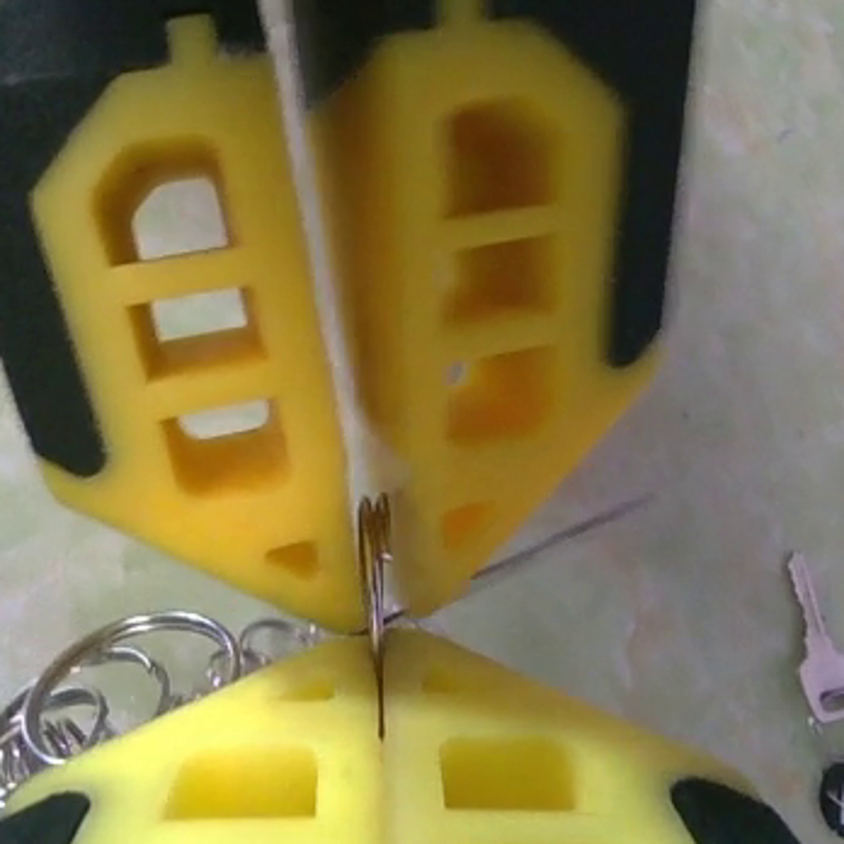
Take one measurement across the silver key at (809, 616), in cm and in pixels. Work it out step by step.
True size ≈ 5.3 cm
Edge pixels: (792, 554), (839, 719)
Size in the image = √((839 - 792)² + (719 - 554)²) = 172 px
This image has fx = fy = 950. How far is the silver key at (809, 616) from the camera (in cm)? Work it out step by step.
Depth = focal length · true size / size in the image = 950 · 5.3 / 172 = 29.3 cm
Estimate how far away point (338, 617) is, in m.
0.094
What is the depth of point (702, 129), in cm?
37.3
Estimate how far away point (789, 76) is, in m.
0.397
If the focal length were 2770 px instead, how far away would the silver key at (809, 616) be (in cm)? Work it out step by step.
Depth = focal length · true size / size in the image = 2770 · 5.3 / 172 = 85.4 cm
